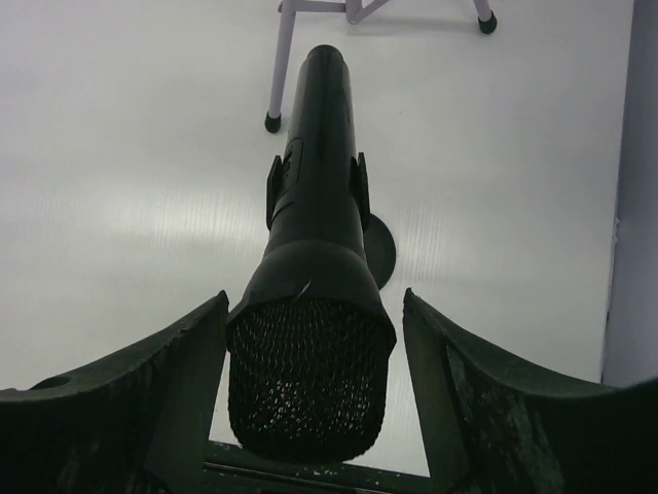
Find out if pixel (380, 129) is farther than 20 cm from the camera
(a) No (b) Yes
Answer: b
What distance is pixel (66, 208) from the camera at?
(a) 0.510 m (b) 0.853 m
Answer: a
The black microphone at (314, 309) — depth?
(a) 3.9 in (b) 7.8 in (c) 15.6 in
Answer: a
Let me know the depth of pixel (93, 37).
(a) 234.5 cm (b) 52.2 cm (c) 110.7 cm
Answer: b
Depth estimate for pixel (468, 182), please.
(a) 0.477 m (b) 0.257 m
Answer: a
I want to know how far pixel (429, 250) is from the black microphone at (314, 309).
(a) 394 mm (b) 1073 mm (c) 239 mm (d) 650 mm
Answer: a
